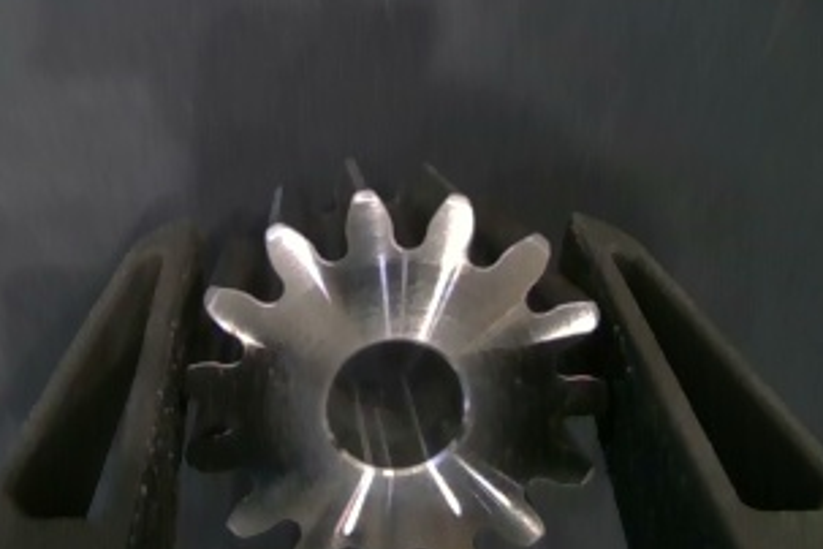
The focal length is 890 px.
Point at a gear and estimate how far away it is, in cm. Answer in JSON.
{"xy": [408, 313], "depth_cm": 11.4}
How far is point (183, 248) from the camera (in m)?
0.118
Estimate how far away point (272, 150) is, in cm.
14.0
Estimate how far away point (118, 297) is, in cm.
10.2
